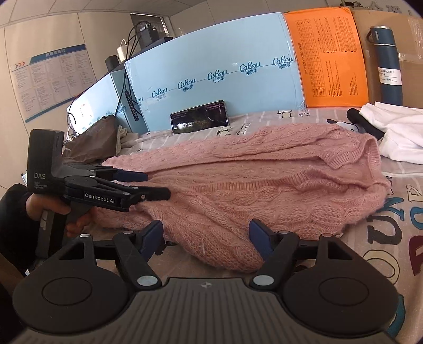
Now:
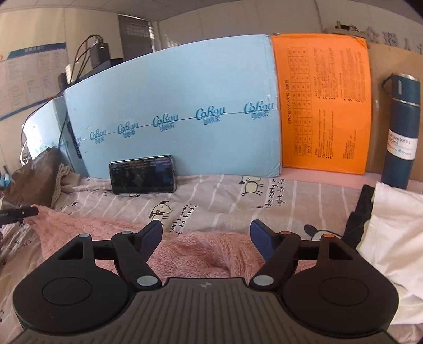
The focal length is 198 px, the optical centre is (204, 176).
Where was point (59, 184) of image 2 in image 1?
[119, 142]
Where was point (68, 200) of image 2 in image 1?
[132, 150]
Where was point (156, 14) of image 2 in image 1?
[167, 10]
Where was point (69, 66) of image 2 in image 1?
[120, 48]
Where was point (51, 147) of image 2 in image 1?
[106, 115]
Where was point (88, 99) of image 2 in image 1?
[150, 66]
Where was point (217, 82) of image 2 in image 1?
[252, 46]
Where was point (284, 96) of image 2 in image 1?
[299, 54]
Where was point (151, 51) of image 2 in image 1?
hidden
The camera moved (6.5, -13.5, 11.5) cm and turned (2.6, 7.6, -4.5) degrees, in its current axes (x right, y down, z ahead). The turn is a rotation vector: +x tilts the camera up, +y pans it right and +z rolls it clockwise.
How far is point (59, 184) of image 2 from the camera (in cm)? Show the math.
Same point in image 1: (119, 142)
Lens distortion: too large to triangulate
Estimated depth ≈ 45.4 cm
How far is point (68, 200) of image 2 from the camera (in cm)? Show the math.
Same point in image 1: (132, 150)
Lens distortion: too large to triangulate
Estimated depth ≈ 42.2 cm
